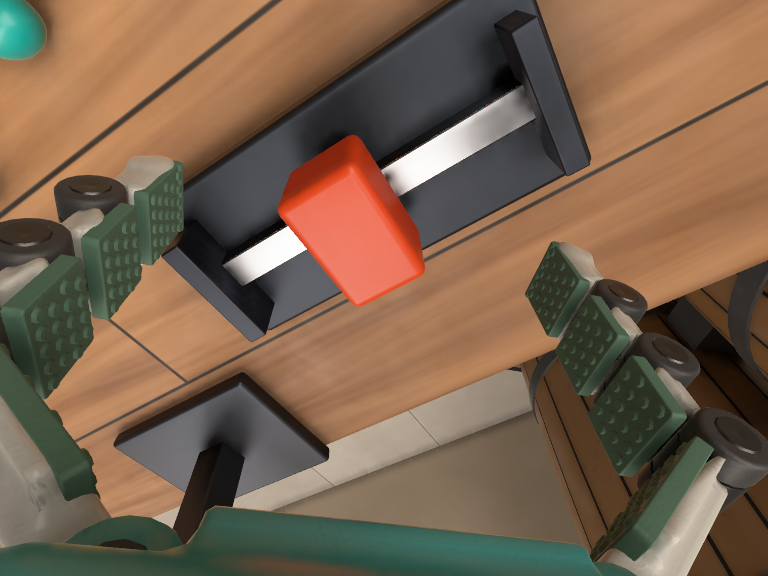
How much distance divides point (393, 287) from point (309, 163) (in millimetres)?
60

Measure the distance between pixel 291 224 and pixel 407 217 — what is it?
0.175 ft

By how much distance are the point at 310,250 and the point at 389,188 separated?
1.72 inches

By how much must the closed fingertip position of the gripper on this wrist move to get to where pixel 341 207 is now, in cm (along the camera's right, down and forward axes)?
(-1.1, -1.1, 1.5)

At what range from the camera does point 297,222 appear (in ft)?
0.547

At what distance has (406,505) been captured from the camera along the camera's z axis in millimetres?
1511

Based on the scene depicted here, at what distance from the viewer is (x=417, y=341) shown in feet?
0.956

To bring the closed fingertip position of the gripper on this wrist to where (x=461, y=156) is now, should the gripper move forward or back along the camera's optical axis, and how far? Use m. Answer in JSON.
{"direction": "forward", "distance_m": 0.044}

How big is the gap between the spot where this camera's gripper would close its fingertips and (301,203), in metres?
0.031

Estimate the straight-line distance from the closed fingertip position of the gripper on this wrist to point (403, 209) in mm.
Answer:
53

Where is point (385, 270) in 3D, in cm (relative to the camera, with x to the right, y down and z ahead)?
(0.1, -0.7, 17.9)

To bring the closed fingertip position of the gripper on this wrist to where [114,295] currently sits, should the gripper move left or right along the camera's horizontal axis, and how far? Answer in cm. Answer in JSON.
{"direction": "left", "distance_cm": 5.7}

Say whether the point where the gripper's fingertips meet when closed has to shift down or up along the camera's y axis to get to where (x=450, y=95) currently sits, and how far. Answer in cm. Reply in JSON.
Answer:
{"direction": "up", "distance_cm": 6.2}

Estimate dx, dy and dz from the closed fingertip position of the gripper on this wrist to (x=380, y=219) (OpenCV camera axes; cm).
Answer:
(0.3, -0.7, 1.8)

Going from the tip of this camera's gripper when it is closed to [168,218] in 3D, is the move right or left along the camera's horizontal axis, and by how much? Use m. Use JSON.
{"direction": "left", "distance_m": 0.056}

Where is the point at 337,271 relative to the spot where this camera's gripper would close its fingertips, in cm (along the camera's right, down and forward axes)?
(-1.4, 1.1, 3.1)

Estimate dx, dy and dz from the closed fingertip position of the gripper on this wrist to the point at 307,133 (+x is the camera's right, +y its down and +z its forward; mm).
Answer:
(-29, -49, 49)

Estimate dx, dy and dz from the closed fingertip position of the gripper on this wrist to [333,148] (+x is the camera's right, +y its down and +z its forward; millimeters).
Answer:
(-16, -37, 32)

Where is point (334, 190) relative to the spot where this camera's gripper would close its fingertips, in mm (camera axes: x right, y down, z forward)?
(-13, -16, 11)

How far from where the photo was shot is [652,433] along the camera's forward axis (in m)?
0.097
